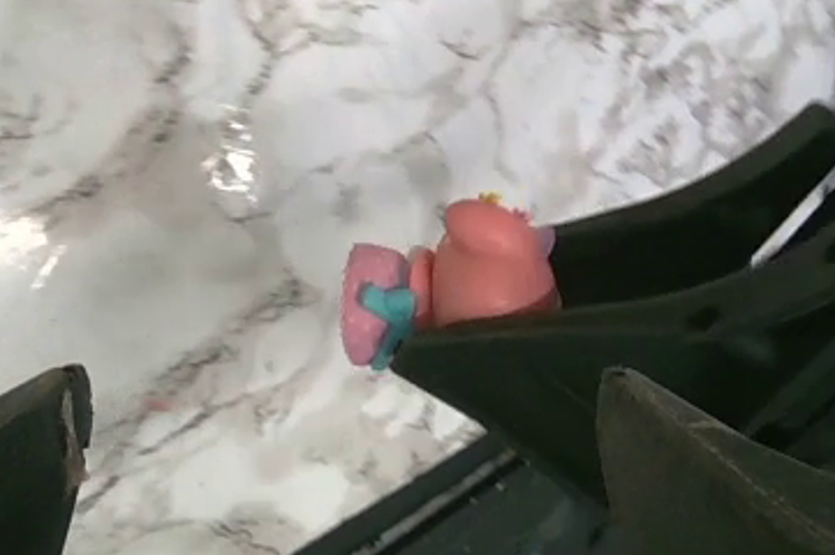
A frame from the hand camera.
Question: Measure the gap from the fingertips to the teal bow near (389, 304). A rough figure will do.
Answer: 9 cm

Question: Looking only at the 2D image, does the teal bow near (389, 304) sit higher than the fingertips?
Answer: yes

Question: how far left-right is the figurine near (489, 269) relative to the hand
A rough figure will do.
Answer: 4 cm right

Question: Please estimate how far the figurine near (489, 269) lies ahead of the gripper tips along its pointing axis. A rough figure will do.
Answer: 7 cm

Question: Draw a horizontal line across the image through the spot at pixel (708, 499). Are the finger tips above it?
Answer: yes

